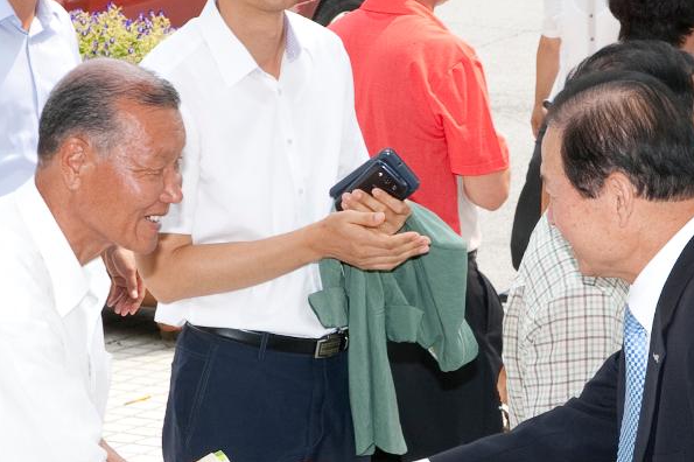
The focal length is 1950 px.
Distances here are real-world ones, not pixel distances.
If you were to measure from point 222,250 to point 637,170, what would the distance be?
136 cm

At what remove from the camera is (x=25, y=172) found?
6139mm

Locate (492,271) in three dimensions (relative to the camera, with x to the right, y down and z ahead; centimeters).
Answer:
(76, 21, 1021)

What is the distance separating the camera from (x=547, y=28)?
10251 millimetres

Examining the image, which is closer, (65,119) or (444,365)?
(65,119)

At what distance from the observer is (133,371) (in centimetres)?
884

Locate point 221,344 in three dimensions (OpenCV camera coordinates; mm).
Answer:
(-285, 257, 4399)

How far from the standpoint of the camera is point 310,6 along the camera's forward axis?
1306 centimetres

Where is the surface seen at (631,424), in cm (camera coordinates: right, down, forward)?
(49, 33, 333)

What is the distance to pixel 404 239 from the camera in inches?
167

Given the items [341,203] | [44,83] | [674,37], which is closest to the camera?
[341,203]

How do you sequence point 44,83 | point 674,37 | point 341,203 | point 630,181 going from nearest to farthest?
1. point 630,181
2. point 341,203
3. point 674,37
4. point 44,83

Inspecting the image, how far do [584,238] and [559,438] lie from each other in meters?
0.55

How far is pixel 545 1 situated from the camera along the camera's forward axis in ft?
33.4

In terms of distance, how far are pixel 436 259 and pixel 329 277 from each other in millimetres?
276

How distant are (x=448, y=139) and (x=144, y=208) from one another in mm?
1979

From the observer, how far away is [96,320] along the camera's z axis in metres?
3.60

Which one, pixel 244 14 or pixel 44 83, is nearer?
pixel 244 14

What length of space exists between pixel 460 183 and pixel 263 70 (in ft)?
4.01

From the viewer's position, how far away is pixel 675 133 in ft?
10.3

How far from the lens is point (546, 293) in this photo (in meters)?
3.84

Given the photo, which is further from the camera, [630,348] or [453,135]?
[453,135]

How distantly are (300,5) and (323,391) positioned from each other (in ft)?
29.0
